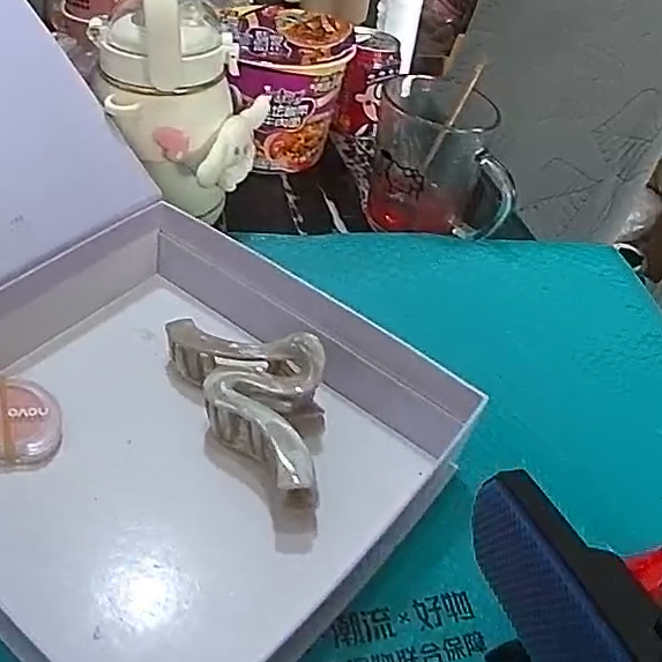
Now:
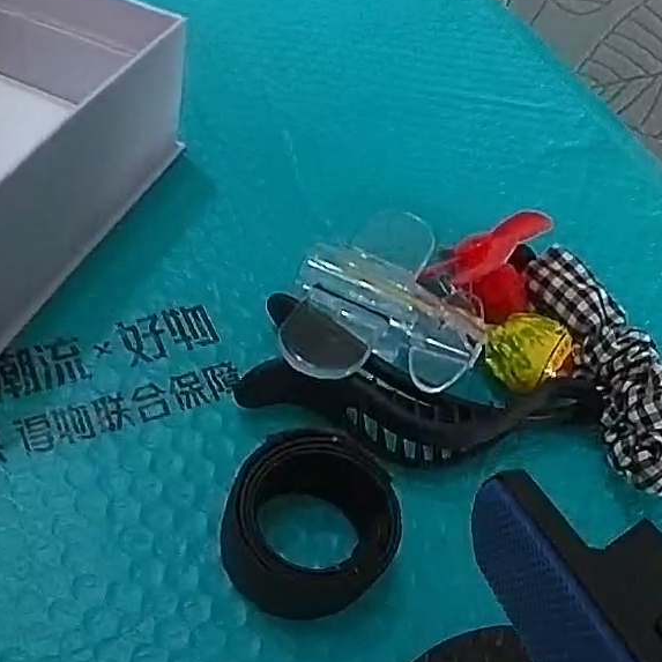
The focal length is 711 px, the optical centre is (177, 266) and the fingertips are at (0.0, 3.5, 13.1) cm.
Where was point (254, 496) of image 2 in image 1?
out of view
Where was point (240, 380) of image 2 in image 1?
[489, 649]
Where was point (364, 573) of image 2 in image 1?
out of view
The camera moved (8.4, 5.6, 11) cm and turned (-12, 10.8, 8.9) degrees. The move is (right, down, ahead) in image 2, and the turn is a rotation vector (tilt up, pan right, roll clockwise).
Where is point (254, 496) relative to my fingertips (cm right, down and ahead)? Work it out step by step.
Same point in image 1: out of view, so can't triangulate
Depth by eye ≈ 15.4 cm
Right of the camera ≈ 1.7 cm
Down from the camera ≈ 5.2 cm
Offset = (right, down, depth) - fingertips = (1.7, 5.2, 15.4) - (0.0, 3.5, 13.1) = (1.7, 1.7, 2.3) cm
If I closed now, would that point be between the fingertips? no
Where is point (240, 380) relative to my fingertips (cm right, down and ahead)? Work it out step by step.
Same point in image 1: (489, 649)
Lens distortion: too large to triangulate
Depth by eye ≈ 18.7 cm
Right of the camera = (x - centre x) · depth / focal length = (240 - 177) · 18.7 / 711 = 1.7 cm
Down from the camera = (y - centre y) · depth / focal length = (380 - 266) · 18.7 / 711 = 3.0 cm
Offset = (right, down, depth) - fingertips = (1.7, 3.0, 18.7) - (0.0, 3.5, 13.1) = (1.7, -0.5, 5.6) cm
If I closed now, would that point be between the fingertips? no
